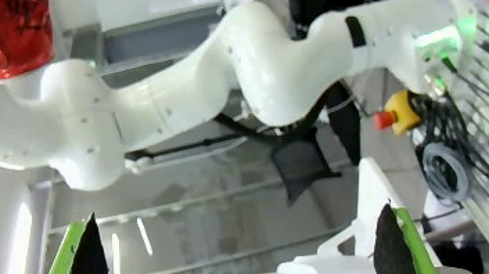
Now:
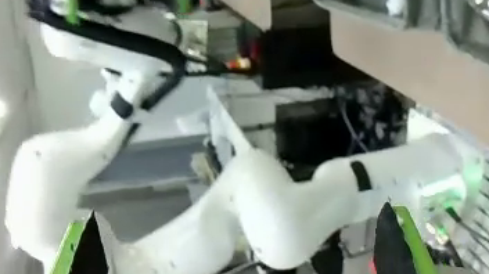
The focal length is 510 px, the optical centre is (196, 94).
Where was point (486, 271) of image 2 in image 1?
[485, 124]
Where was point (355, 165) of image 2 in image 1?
[349, 20]
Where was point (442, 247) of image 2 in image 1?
[441, 98]
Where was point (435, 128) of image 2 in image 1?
out of view
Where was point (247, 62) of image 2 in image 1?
out of view
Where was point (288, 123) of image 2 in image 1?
out of view
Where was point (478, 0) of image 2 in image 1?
out of view
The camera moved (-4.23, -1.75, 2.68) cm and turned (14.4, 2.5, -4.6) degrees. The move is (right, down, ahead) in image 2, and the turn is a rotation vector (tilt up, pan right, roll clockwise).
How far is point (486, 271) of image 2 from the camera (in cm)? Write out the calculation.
Same point in image 1: (485, 124)
Lens distortion: too large to triangulate
Depth ≈ 71.5 cm
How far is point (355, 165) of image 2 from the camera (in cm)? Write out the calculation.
Same point in image 1: (349, 20)
Lens distortion: too large to triangulate
Depth ≈ 80.1 cm
